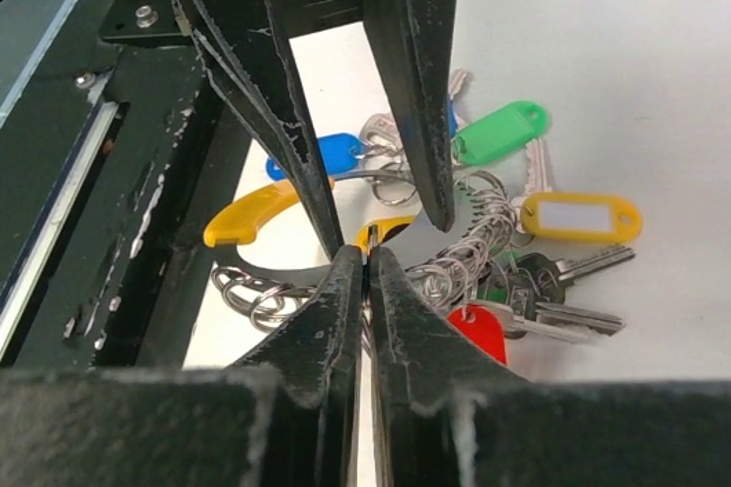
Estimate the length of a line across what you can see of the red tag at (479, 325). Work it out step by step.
True size ≈ 2.1 cm
Opposite edges: (460, 309), (505, 347)
Apparent size = √((505 − 460)² + (347 − 309)²) = 59 px
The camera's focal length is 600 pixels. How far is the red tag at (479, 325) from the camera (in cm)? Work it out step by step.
Depth = focal length × true size / apparent size = 600 × 2.1 / 59 = 21.4 cm
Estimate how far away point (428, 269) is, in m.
0.207
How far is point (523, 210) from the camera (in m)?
0.254
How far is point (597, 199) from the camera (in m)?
0.254
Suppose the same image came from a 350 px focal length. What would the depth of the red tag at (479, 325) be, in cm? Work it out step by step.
Depth = focal length × true size / apparent size = 350 × 2.1 / 59 = 12.5 cm
